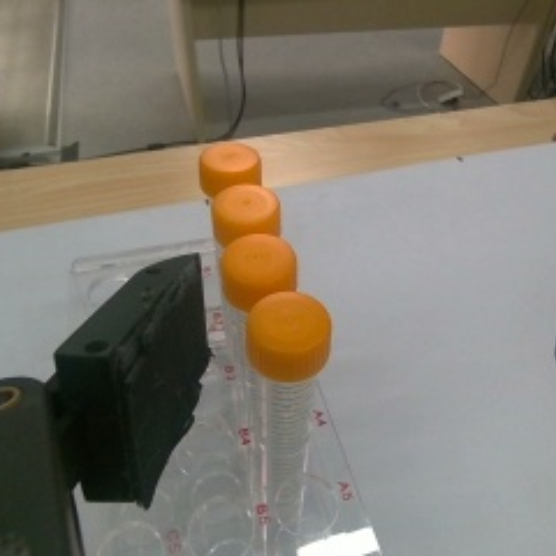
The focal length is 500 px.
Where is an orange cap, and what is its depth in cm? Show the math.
Position in the image: (288, 323)
Edge pixels: (288, 293), (288, 381)
Apparent span = 381 - 293 = 88 px
Actual span ≈ 2.2 cm
Distance from the camera = focal length * actual span / apparent span = 500 * 2.2 / 88 = 12.5 cm
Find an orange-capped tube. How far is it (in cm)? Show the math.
Position in the image: (246, 202)
Edge pixels: (213, 220), (279, 205)
Apparent span = sqrt((279 - 213)^2 + (220 - 205)^2) = 68 px
Actual span ≈ 2.0 cm
Distance from the camera = focal length * actual span / apparent span = 500 * 2.0 / 68 = 14.7 cm
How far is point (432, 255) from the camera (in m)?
0.319
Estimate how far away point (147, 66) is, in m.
1.986
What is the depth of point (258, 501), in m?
0.142
